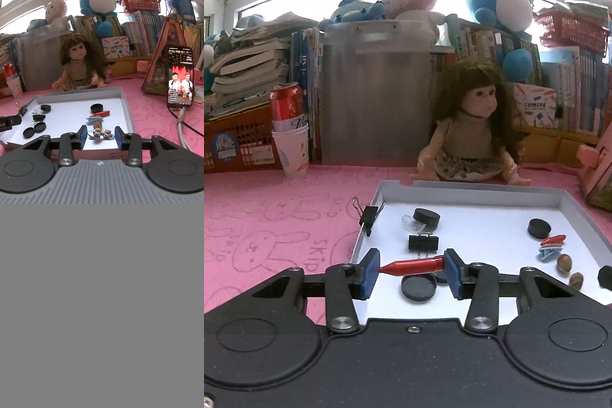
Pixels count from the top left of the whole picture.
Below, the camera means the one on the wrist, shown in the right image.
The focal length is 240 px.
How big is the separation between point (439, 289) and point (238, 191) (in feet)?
1.388

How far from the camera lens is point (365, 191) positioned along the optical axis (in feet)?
1.278

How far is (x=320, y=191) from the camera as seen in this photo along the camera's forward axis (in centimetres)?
38.7

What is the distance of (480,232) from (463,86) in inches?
9.23

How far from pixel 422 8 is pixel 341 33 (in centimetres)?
20.5

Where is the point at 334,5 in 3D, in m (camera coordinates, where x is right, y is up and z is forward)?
(-0.217, 0.569, 0.477)

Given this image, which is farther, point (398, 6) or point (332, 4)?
point (332, 4)

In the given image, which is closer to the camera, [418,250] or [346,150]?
[418,250]

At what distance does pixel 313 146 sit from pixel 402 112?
20.2cm

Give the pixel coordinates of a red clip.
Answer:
[413,267]

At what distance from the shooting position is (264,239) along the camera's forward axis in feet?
0.898

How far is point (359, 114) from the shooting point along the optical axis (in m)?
0.462

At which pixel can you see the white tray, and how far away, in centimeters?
(579, 216), 28.8 centimeters

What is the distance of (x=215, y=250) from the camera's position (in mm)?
243

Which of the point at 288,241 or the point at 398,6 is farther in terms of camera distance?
the point at 398,6

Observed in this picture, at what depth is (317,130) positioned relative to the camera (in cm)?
46.4

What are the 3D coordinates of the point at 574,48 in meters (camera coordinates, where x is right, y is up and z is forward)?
(0.416, 0.384, 0.383)

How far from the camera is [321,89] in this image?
0.433m

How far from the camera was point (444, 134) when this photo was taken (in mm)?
419
